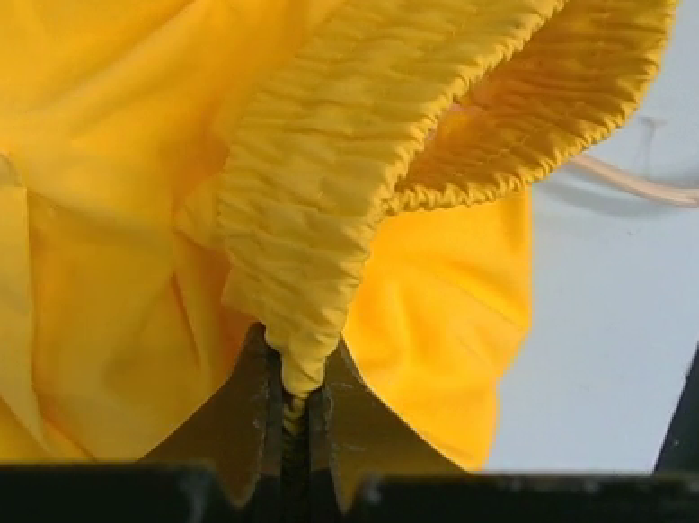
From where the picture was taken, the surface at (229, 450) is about 3.3 inches away.
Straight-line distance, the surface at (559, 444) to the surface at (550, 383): 0.9 inches.
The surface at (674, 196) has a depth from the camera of 8.7 inches.
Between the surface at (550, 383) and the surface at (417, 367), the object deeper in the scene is the surface at (550, 383).
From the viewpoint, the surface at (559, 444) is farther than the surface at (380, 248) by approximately 2.3 inches.
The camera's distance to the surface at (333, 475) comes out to 2.9 inches.
